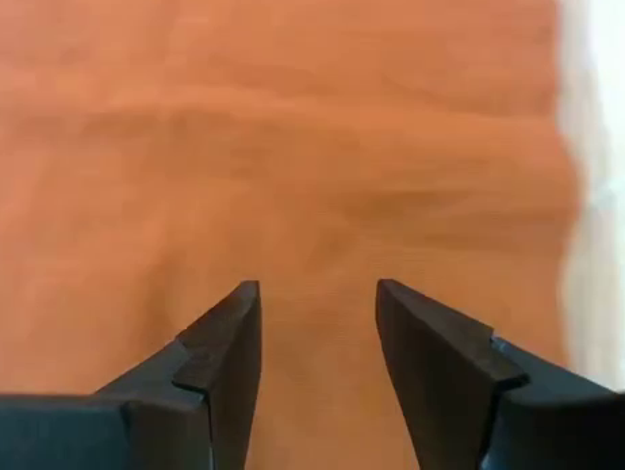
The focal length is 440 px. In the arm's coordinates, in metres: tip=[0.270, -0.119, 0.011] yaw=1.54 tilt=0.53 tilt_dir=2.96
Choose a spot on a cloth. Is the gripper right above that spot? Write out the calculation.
Cloth: at (130, 144)
Going straight down, the gripper lands at: (306, 306)
Gap right in the image: about -0.054 m
Gap up in the image: about 0.048 m
Image right, in the arm's axes = (cos(yaw), sin(yaw)) = (cos(1.54), sin(1.54)) = (0.031, 1.000)
Image up, in the arm's axes = (-sin(yaw), cos(yaw)) = (-1.000, 0.031)
Move = gap right * image right + gap up * image up = -0.054 * (0.031, 1.000) + 0.048 * (-1.000, 0.031) = (-0.050, -0.053) m
Goal = tip + move = (0.270, -0.119) + (-0.050, -0.053) = (0.220, -0.172) m
Distance to move = sqrt((-0.050)^2 + (-0.053)^2) = 0.073 m
Lined up (within 0.02 m)? 0.073 >= 0.02, so no
